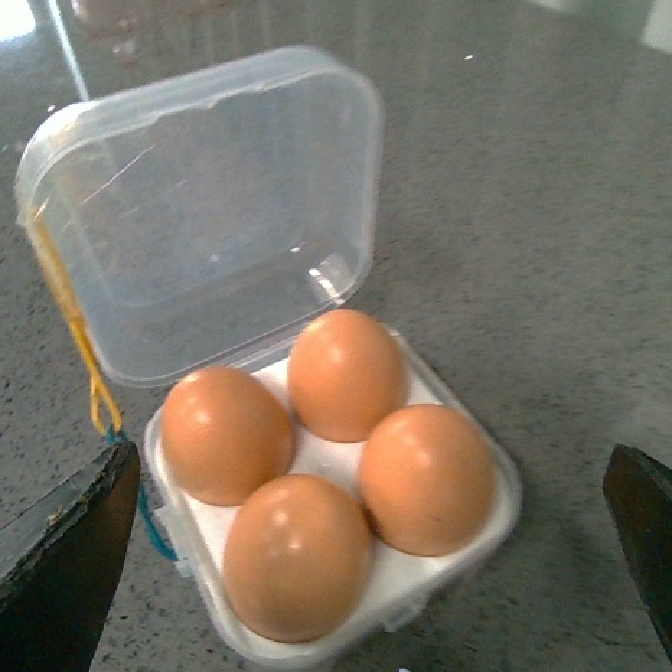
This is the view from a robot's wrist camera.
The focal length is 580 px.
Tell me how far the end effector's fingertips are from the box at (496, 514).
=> Roughly 9.4 centimeters.
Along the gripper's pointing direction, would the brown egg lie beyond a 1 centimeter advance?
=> Yes.
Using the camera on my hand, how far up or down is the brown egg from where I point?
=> Down by 5.3 centimeters.
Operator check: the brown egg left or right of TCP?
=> Left.
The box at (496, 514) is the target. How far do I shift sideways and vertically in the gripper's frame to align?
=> Right by 4.7 centimeters, down by 6.5 centimeters.
